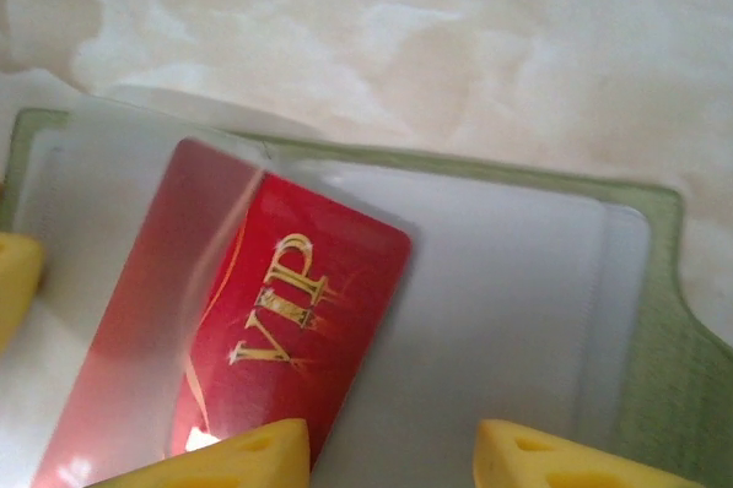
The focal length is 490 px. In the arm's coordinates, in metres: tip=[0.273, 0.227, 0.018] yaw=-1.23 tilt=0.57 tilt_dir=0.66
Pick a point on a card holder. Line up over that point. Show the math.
Card holder: at (669, 369)
Going straight down, the gripper lands at: (402, 436)
Gap right in the picture: about 0.053 m
Gap up in the picture: about 0.014 m
Picture right, in the arm's axes = (cos(yaw), sin(yaw)) = (cos(-1.23), sin(-1.23)) = (0.334, -0.942)
Picture up, in the arm's axes = (-sin(yaw), cos(yaw)) = (0.942, 0.334)
Move = gap right * picture right + gap up * picture up = 0.053 * (0.334, -0.942) + 0.014 * (0.942, 0.334) = (0.031, -0.045) m
New position = tip + move = (0.273, 0.227) + (0.031, -0.045) = (0.304, 0.182) m
Distance to move = sqrt(0.031^2 + (-0.045)^2) = 0.055 m
Lined up before moving (within 0.02 m)? 0.055 >= 0.02, so no
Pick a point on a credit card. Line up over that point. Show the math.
Credit card: at (284, 319)
Going straight down, the gripper lands at: (402, 436)
Gap right in the picture: about -0.022 m
Gap up in the picture: about 0.025 m
Picture right, in the arm's axes = (cos(yaw), sin(yaw)) = (cos(-1.23), sin(-1.23)) = (0.334, -0.942)
Picture up, in the arm's axes = (-sin(yaw), cos(yaw)) = (0.942, 0.334)
Move = gap right * picture right + gap up * picture up = -0.022 * (0.334, -0.942) + 0.025 * (0.942, 0.334) = (0.016, 0.029) m
New position = tip + move = (0.273, 0.227) + (0.016, 0.029) = (0.289, 0.256) m
Distance to move = sqrt(0.016^2 + 0.029^2) = 0.033 m
Lined up before moving (within 0.02 m)? 0.033 >= 0.02, so no
